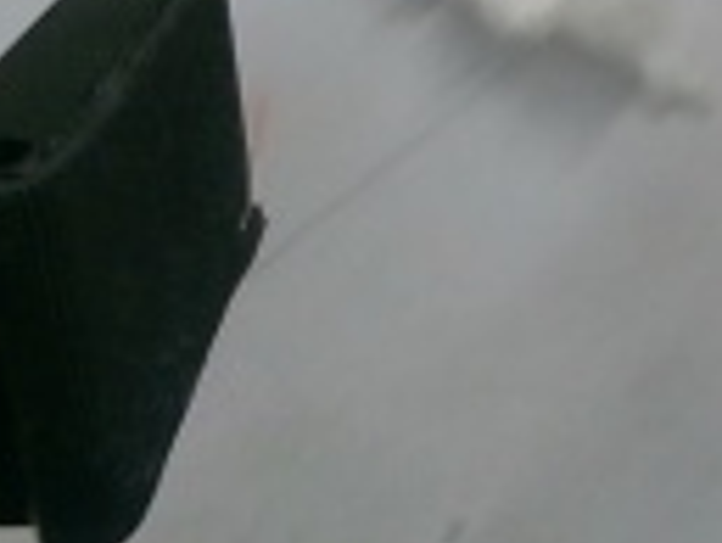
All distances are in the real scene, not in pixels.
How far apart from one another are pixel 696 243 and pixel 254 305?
68mm

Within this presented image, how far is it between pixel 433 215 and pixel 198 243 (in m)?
0.093

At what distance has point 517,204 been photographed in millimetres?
193

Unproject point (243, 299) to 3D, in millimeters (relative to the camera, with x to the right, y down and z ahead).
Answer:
(-17, 4, 190)

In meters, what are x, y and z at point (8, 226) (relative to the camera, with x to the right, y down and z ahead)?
(-0.021, -0.003, 0.078)

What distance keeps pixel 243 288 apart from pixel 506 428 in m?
0.046

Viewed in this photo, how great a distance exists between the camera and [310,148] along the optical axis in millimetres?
202

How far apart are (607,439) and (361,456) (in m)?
0.035

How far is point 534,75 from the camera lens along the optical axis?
8.02 inches

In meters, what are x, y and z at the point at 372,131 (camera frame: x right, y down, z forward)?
(0.002, -0.023, 0.202)

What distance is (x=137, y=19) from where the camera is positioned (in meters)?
0.097

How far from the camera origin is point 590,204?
7.52 inches

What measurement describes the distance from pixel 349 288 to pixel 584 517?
49 mm

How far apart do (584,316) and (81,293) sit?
4.43 inches

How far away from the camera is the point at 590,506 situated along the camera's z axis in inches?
6.66

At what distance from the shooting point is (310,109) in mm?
205

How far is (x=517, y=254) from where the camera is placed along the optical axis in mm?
189

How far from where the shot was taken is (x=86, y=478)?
0.087m
